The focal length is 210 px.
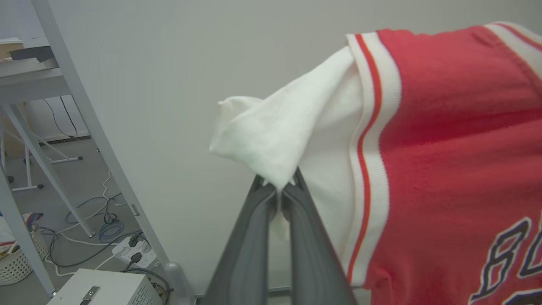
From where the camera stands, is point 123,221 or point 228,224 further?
point 123,221

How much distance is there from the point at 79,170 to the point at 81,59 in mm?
1883

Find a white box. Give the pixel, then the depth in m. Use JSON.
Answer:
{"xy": [106, 288], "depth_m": 0.568}

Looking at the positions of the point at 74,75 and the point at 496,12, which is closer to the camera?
the point at 496,12

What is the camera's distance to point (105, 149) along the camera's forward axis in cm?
40.0

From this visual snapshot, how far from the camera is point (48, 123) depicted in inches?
75.74

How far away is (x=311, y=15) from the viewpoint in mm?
294

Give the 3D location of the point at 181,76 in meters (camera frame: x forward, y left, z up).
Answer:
(0.336, 0.146, 0.114)

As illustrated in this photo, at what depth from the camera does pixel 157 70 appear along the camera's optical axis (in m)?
0.33

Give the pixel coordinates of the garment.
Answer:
(444, 148)

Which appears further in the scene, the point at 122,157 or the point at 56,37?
the point at 122,157

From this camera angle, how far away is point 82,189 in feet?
4.63

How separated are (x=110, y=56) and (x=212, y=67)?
0.17m

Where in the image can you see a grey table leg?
[97, 140]

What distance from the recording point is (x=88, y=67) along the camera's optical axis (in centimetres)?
33.3

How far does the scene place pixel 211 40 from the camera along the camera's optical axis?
1.025 ft

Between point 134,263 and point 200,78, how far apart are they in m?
0.86

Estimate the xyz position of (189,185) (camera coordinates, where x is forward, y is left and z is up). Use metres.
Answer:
(0.426, 0.167, -0.082)

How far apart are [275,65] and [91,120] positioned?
35.4 centimetres

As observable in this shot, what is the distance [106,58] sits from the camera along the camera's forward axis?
0.33 meters
